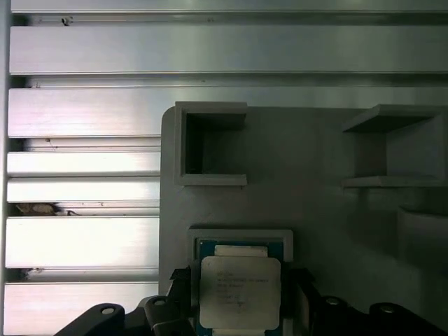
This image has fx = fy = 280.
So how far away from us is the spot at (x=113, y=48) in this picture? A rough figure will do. 7 inches
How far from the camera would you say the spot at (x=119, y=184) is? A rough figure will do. 7 inches
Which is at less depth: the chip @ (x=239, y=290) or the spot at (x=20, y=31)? the chip @ (x=239, y=290)
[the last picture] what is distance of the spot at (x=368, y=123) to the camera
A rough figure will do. 6 inches
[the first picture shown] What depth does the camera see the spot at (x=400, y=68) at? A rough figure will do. 7 inches
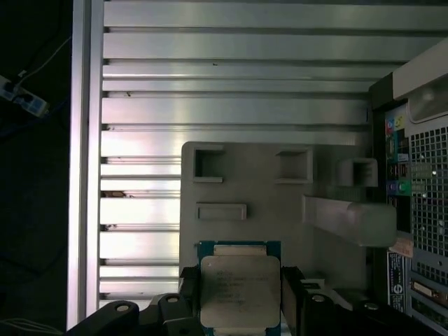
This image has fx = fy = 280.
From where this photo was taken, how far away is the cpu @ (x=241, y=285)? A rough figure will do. 6 inches
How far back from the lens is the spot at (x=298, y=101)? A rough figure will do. 13 inches
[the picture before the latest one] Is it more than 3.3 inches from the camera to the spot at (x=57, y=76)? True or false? true
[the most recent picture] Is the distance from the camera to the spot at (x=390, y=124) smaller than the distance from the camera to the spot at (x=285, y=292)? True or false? false
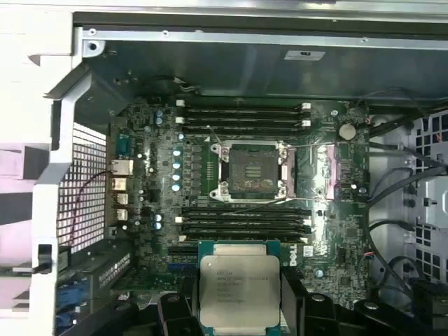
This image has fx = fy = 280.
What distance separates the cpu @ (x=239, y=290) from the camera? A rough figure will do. 6 inches
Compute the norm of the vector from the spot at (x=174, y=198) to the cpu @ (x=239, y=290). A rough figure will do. 8 inches
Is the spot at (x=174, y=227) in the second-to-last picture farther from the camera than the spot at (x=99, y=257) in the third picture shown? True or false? true
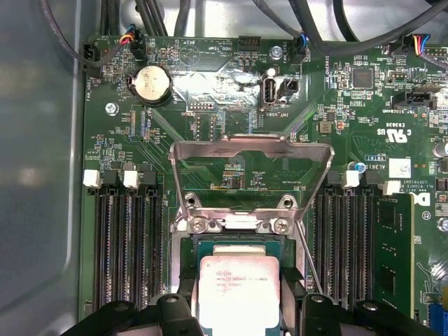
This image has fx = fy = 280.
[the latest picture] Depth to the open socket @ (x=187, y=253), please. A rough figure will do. 6 inches
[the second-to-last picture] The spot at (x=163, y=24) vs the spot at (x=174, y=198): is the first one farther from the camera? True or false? false
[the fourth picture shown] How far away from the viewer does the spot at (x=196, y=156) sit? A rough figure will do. 6 inches
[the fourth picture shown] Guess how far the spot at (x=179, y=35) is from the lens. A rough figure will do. 7 inches
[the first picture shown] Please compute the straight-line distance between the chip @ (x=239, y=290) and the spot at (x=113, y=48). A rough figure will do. 6 inches
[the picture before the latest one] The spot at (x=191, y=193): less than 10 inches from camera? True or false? false
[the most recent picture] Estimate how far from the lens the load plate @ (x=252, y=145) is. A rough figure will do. 6 inches
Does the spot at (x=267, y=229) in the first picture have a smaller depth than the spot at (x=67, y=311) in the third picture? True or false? true
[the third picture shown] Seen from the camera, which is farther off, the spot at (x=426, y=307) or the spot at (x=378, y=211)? the spot at (x=378, y=211)
